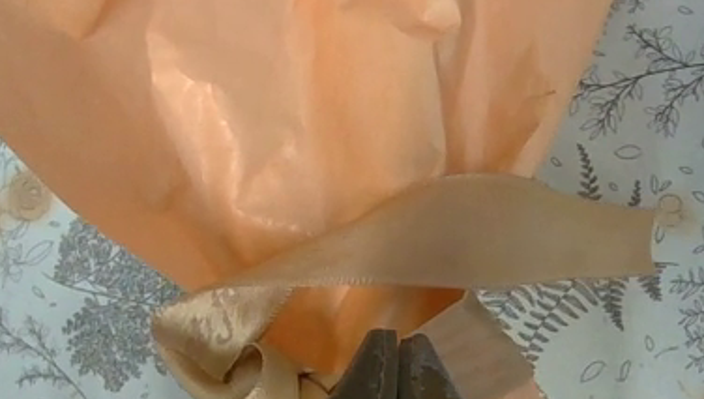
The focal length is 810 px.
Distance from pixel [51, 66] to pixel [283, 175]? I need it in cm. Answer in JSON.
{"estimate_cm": 5.4}
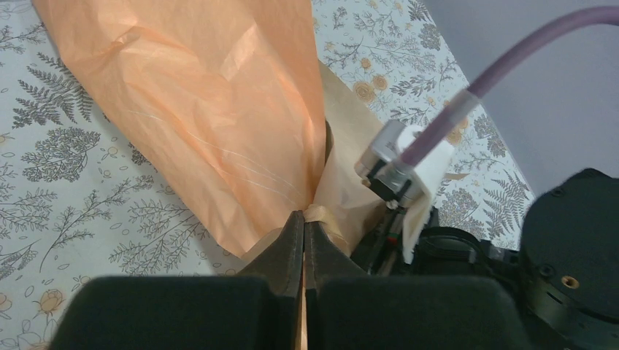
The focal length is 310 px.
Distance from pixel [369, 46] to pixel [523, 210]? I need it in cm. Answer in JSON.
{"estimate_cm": 40.4}
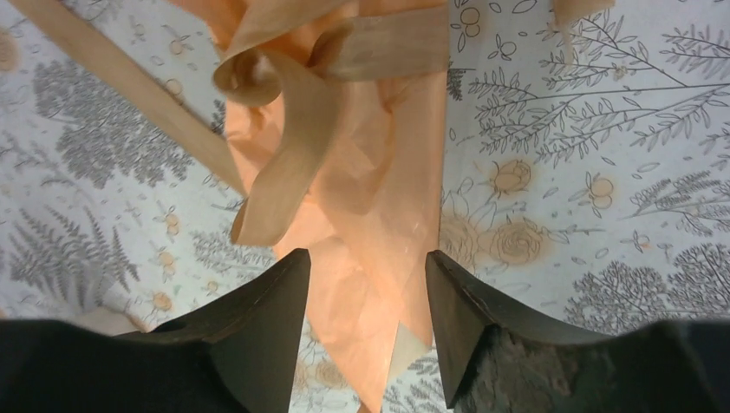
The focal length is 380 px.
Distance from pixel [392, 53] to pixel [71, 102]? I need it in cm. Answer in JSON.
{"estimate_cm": 24.4}
